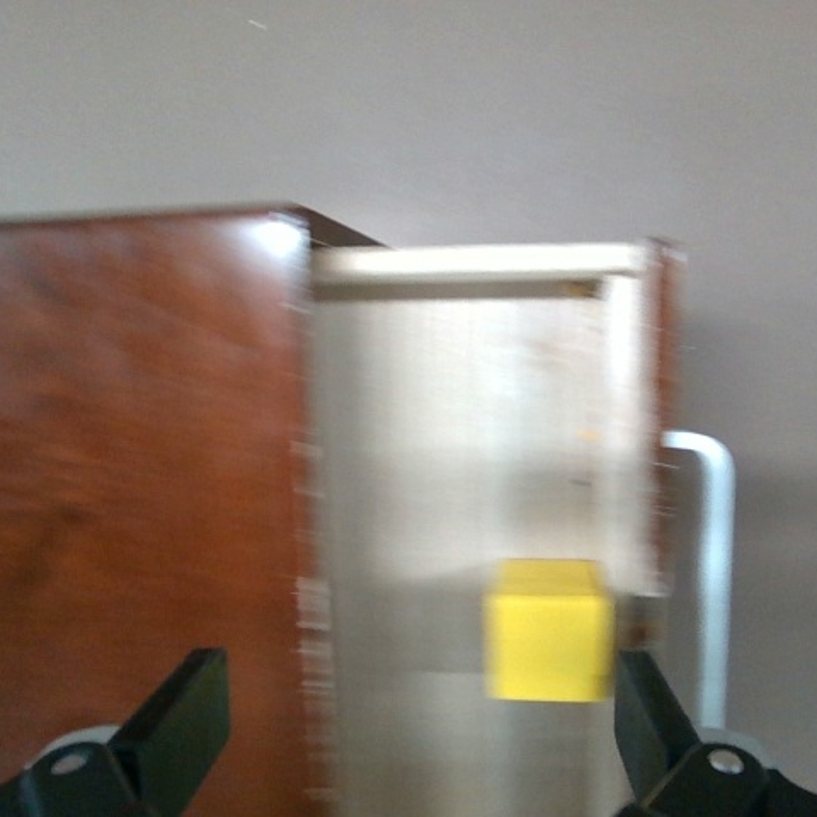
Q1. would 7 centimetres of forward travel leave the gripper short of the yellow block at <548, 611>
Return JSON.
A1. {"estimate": true}

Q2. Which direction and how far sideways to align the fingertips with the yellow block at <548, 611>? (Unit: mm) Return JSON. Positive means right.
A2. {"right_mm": 44}

